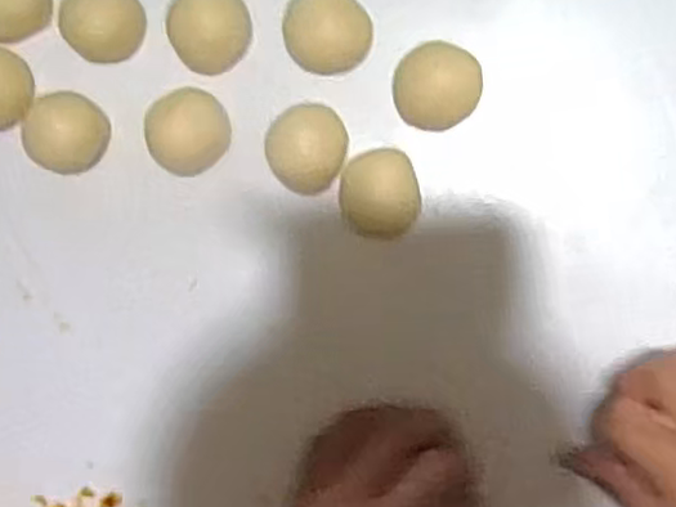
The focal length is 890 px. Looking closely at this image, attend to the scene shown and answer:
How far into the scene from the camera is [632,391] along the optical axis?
0.44 m

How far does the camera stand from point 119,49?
0.47 m

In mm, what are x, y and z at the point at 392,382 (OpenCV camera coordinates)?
(29, 70, 487)

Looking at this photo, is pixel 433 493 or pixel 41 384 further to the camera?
pixel 41 384

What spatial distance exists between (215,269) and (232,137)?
0.245ft

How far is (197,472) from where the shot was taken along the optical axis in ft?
1.66

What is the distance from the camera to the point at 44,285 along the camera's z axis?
1.649ft

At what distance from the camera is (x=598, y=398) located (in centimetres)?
47.2

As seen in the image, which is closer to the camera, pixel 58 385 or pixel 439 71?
pixel 439 71

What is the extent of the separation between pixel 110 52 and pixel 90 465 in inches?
9.12

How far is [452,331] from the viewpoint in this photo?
1.569 ft

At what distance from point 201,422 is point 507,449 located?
0.17 metres

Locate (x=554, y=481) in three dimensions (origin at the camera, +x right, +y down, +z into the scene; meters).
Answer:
(0.115, 0.121, 0.479)

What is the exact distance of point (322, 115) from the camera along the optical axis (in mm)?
469

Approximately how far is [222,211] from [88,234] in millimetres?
77

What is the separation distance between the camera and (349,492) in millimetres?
455

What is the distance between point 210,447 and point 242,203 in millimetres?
139

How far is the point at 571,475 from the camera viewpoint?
477 millimetres

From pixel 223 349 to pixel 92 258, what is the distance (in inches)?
3.54

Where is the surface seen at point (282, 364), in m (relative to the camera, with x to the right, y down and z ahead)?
(-0.031, 0.062, 0.500)
